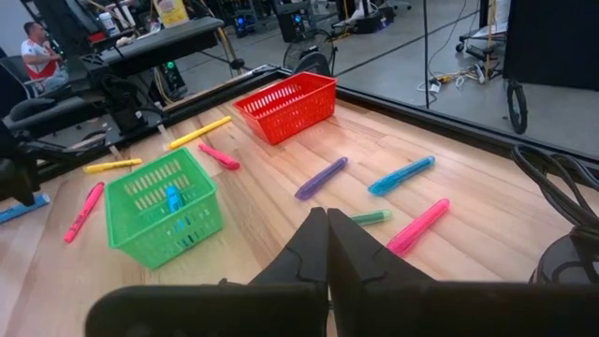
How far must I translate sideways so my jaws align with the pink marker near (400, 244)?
right by 7.8 centimetres

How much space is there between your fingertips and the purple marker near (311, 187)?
25.0 centimetres

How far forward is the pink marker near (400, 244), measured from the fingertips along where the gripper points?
12.5 centimetres

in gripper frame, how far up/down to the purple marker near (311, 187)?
down by 8.9 centimetres

